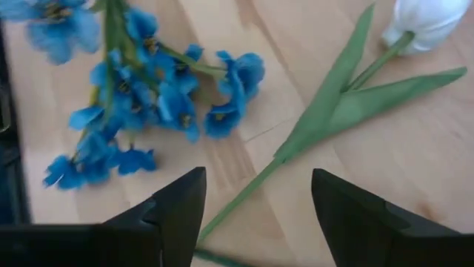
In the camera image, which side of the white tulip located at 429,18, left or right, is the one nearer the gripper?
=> left
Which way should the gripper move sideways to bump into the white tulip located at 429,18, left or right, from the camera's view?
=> right
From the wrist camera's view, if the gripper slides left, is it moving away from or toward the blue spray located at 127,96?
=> toward
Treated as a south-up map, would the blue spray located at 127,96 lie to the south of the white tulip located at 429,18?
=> no
